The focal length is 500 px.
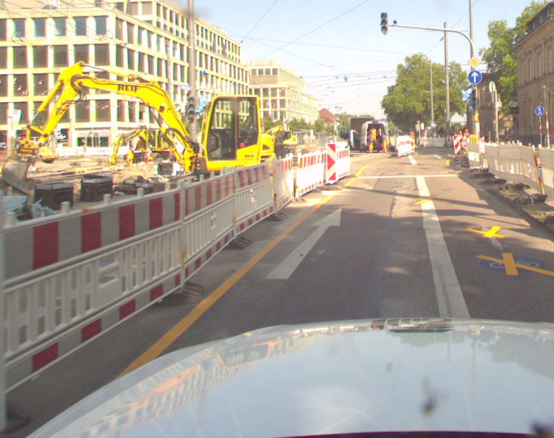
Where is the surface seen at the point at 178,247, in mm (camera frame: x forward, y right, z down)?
(5028, -836, 227)

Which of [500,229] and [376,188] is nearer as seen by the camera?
[500,229]

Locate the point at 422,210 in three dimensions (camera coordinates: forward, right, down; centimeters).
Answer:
(910, 272, -11)

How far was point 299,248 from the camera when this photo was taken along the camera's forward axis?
683 cm

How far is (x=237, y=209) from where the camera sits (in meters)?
7.50

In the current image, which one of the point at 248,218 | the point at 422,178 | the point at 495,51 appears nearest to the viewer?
the point at 248,218

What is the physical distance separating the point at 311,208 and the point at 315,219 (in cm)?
134

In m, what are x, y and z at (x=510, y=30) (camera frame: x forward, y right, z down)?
(66.59, 35.16, -27.73)

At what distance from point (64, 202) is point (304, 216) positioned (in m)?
5.74

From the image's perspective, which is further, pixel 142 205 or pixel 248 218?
pixel 248 218

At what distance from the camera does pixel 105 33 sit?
71218 millimetres

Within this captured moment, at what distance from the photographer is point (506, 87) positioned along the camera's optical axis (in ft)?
209

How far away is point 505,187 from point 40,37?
76.1m

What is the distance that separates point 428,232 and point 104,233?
473 cm

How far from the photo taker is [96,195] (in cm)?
1330

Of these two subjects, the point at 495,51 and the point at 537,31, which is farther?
the point at 495,51

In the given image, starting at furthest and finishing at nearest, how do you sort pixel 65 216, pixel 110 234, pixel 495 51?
1. pixel 495 51
2. pixel 65 216
3. pixel 110 234

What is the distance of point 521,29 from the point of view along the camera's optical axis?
61755mm

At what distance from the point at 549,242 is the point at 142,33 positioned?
80.9 meters

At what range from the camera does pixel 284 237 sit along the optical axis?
756 centimetres

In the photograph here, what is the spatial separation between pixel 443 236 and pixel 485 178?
7.42 m

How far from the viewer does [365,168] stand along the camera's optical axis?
2106 centimetres

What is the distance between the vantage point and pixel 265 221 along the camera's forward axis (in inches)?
356
